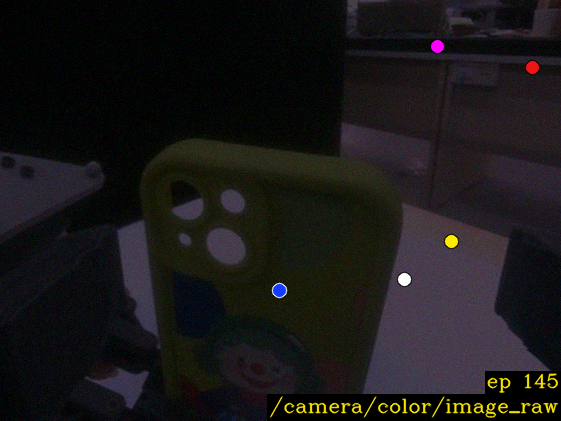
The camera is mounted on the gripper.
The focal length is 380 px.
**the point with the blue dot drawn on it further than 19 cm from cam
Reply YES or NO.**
NO

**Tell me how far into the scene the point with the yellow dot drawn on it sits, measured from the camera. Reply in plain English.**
The point with the yellow dot drawn on it sits about 46.9 cm away.

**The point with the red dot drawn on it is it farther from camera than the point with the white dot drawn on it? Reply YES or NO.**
YES

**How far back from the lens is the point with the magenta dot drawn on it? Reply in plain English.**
Close to 109.6 cm.

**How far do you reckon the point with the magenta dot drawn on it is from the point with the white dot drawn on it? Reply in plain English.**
Straight line: 95.4 cm.

